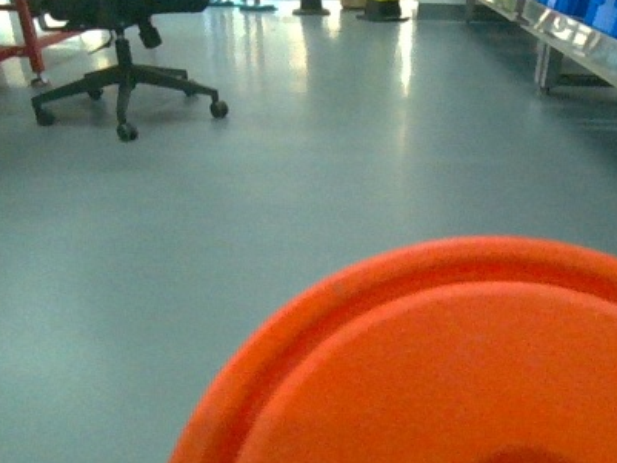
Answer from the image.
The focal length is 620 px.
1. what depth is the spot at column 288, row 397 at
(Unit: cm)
8.2
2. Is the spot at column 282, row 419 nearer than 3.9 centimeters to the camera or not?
no
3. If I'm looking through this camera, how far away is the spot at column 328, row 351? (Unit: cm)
8.3
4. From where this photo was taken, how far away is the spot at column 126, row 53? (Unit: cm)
231.6
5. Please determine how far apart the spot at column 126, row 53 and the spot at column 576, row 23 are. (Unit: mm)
1519
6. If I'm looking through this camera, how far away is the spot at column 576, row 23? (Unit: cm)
184.6
